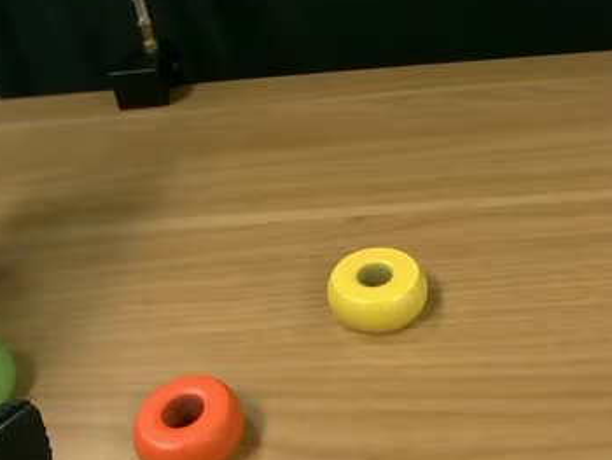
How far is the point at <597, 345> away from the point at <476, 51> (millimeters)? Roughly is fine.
453mm

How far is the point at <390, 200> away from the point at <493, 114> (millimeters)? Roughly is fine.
134mm

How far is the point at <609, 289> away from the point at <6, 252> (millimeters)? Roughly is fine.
356mm

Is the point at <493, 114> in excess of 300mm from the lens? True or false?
true

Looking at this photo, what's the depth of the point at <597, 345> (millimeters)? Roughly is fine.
300mm

